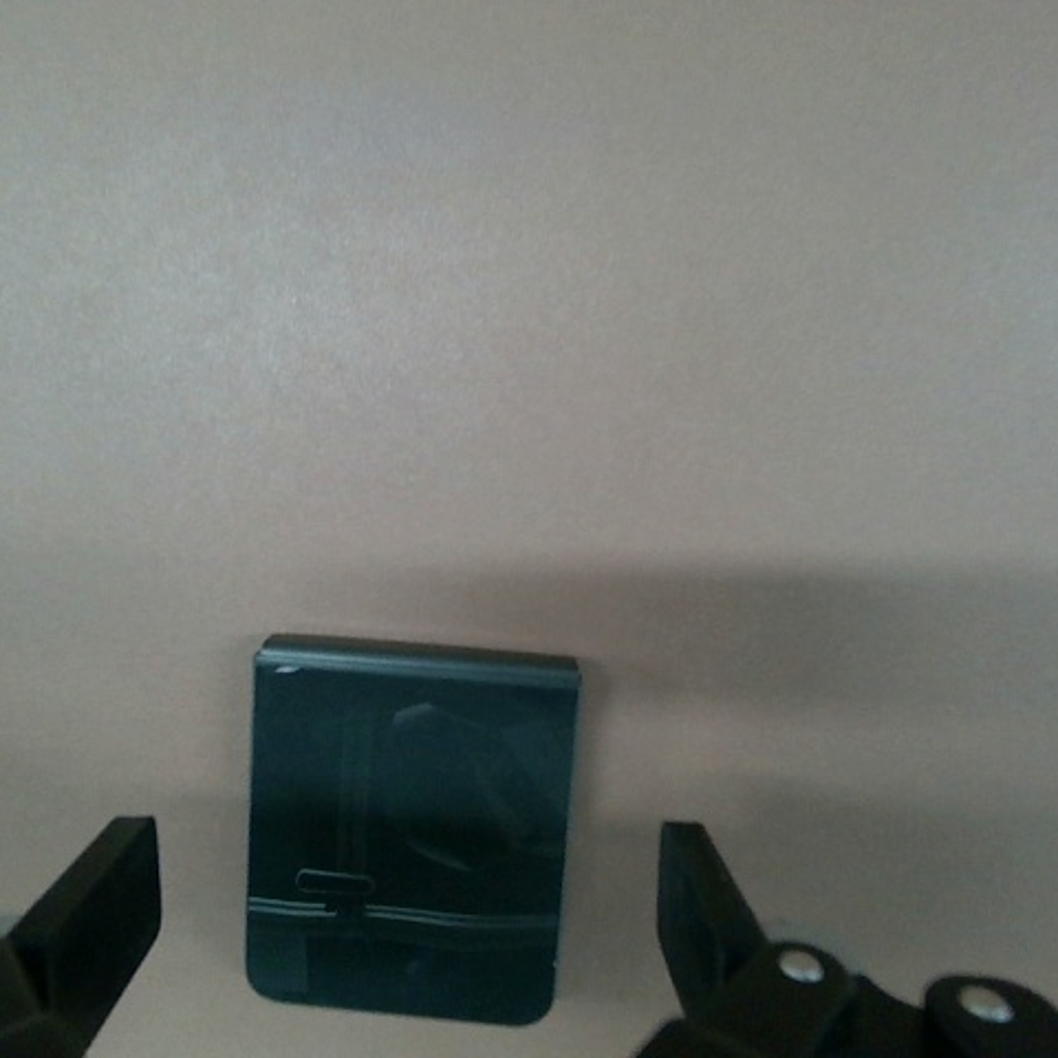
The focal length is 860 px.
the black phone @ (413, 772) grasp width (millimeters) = 71
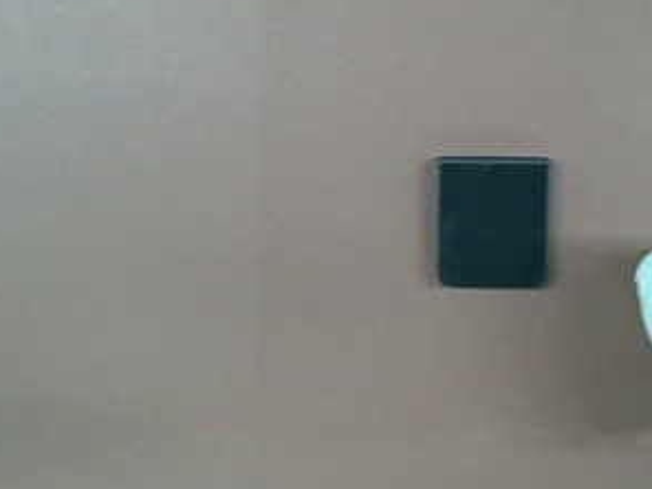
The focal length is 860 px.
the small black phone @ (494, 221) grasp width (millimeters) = 75
